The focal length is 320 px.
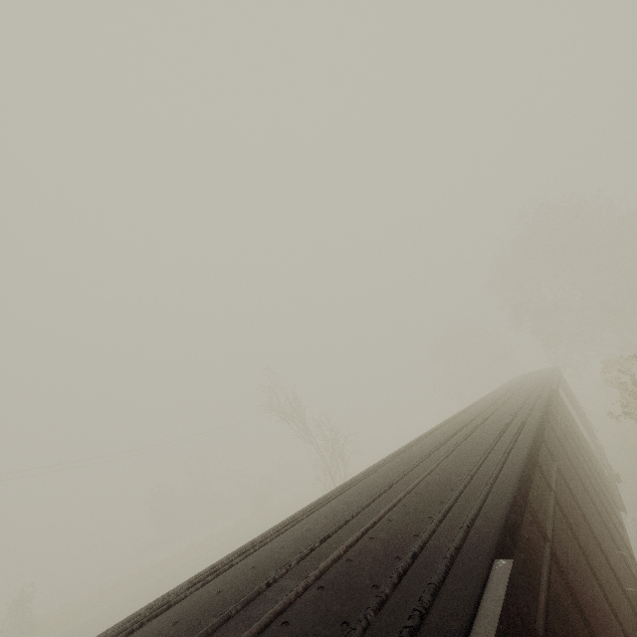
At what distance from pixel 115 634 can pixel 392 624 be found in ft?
7.09

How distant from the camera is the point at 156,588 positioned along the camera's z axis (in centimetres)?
2189

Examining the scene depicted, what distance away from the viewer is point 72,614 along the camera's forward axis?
23.0 m

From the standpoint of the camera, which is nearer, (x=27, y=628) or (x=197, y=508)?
(x=27, y=628)

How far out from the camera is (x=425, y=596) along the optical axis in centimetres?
176

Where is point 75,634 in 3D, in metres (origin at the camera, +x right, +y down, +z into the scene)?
(-14.30, 18.57, 18.72)

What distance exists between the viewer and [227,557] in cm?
367

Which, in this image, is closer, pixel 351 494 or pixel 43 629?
pixel 351 494

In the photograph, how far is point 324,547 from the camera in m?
2.60

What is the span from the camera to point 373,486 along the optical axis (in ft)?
13.2

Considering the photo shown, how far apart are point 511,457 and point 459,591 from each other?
108 inches

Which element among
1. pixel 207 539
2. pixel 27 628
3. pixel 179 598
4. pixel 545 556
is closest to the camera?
pixel 179 598

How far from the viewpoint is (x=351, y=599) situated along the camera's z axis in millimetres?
1887

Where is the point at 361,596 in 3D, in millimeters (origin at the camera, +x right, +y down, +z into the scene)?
(258, 1657, 1897)

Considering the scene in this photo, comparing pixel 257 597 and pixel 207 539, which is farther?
pixel 207 539

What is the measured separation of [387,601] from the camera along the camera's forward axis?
1.82 meters

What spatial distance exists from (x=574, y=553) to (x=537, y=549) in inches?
56.3

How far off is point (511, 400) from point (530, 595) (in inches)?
303

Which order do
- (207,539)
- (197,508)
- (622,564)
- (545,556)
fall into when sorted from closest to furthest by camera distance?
(545,556), (622,564), (207,539), (197,508)
